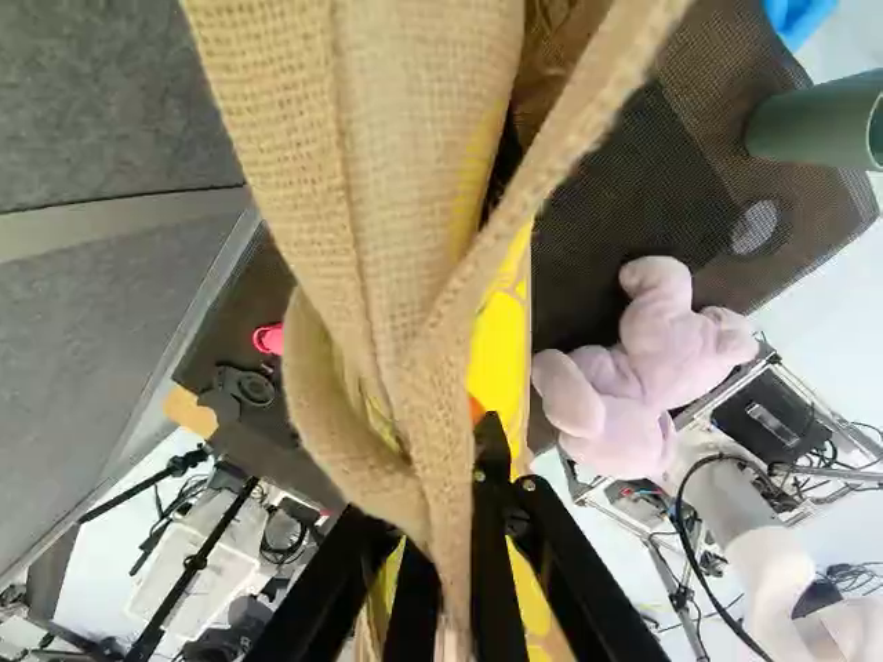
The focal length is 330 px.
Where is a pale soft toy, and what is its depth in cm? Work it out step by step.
Position in the image: (609, 399)
Edge pixels: (566, 450), (690, 308)
Size in pixels = sqrt((690 - 566)**2 + (450 - 308)**2) = 189 px
Actual size ~ 23.3 cm
Depth = focal length * actual size / size in pixels = 330 * 23.3 / 189 = 40.7 cm
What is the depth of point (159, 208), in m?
0.30
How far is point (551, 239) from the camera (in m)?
0.45
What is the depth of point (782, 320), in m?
1.13
